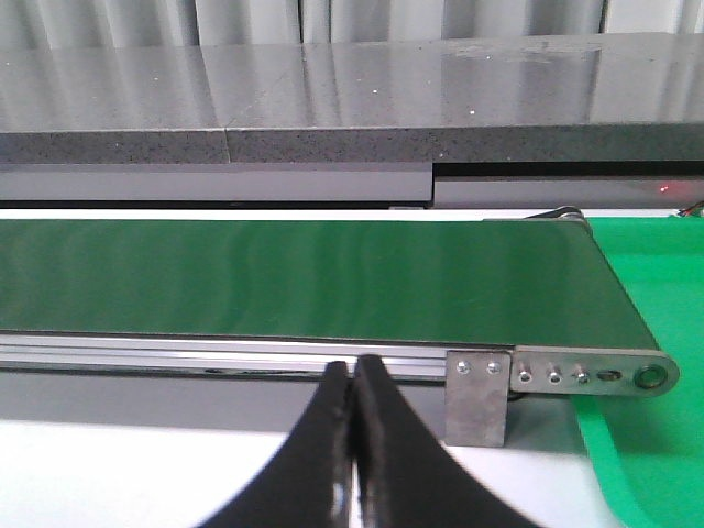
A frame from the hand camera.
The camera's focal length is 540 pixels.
Determine the axial distance between the fingertips and the green tray at <644, 442>.
a. 15.6 cm
b. 10.1 cm
a.

Need to align with the green tray at <644, 442>: what's my horizontal and vertical correction?
a. 16.4 cm left; 14.0 cm down
b. 16.4 cm right; 14.0 cm up
c. 16.4 cm left; 14.0 cm up
d. 16.4 cm right; 14.0 cm down
d.

